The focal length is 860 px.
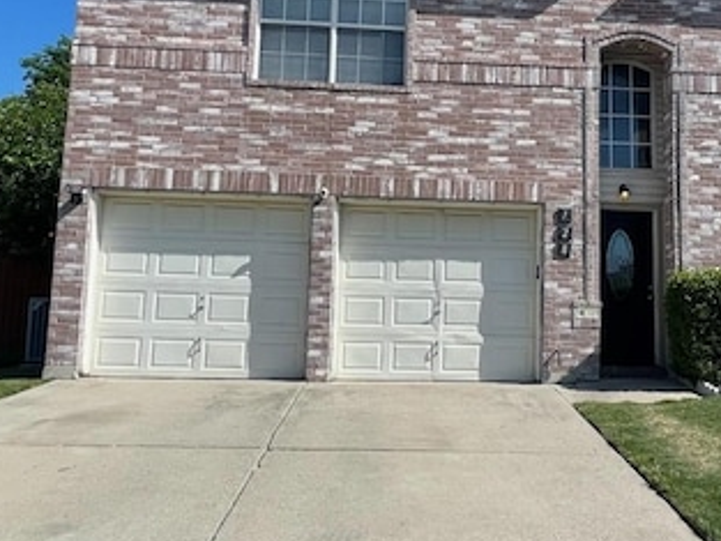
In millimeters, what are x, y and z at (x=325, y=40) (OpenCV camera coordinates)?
(-464, -3207, 11945)

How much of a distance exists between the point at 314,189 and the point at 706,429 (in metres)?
5.94

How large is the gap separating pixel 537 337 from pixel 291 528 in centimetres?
679

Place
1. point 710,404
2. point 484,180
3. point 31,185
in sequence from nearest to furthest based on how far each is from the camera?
point 710,404
point 484,180
point 31,185

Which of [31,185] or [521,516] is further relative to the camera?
[31,185]

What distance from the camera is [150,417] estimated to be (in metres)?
8.92

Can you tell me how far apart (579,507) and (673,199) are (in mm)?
7186

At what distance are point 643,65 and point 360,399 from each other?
6559 millimetres

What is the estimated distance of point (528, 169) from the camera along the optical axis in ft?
37.8

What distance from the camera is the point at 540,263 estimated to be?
37.6ft

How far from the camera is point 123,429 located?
27.4ft

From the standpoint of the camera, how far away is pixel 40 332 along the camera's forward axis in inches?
551

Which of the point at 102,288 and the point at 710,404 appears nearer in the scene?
the point at 710,404

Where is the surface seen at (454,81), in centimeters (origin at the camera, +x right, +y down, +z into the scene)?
(131, -262, 1169)

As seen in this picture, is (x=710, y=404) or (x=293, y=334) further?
(x=293, y=334)

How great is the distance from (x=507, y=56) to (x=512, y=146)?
1292mm

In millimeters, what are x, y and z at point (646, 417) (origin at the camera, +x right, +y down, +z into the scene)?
(2875, 1490, 8449)

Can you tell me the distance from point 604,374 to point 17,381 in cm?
759

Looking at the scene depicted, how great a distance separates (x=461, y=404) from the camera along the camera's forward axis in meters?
9.70

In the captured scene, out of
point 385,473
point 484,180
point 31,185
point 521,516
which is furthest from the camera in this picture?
point 31,185

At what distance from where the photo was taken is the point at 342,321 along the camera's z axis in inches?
456

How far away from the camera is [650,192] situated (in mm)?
12076

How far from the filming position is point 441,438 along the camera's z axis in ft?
25.6
